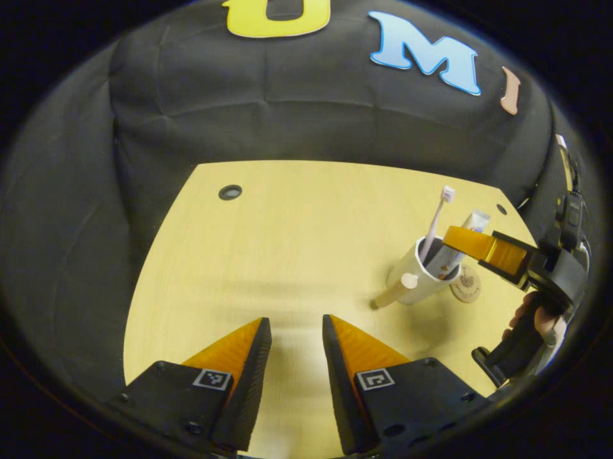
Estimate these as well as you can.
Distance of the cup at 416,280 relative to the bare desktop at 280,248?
The vector from the bare desktop at 280,248 to the cup at 416,280 has a length of 9.4 in.
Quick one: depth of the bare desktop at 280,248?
From where the picture was taken, the bare desktop at 280,248 is about 14.6 in away.
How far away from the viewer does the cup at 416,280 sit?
The distance from the camera to the cup at 416,280 is 9.3 in.
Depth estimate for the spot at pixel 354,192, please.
The distance between the lens and the spot at pixel 354,192 is 19.5 in.
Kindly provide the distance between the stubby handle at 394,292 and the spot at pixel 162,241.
A straight line from the stubby handle at 394,292 to the spot at pixel 162,241 would be 18.2 in long.
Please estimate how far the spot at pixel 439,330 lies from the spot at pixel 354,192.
From the spot at pixel 439,330 to the spot at pixel 354,192 it is 15.8 in.
